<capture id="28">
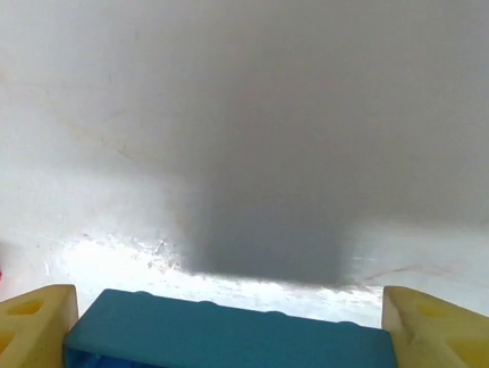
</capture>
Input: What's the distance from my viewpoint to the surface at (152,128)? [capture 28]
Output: 12.6 centimeters
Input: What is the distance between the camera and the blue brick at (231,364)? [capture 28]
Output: 7.8 centimeters
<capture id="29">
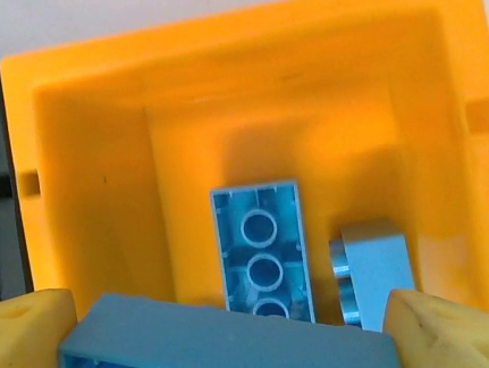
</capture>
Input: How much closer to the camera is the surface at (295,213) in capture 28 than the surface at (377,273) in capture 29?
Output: 2.1 centimeters
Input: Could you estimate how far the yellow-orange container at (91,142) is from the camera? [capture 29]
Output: 13.9 centimeters
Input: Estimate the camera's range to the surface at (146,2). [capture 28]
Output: 11.6 centimeters
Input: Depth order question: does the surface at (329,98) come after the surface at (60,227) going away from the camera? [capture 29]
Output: yes
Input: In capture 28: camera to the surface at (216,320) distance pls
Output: 8.7 centimeters
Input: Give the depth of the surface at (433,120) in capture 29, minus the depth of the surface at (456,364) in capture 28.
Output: 5.4 centimeters
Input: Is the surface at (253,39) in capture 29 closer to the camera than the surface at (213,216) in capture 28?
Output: yes
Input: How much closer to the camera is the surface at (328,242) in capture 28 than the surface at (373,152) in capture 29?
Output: 4.5 centimeters
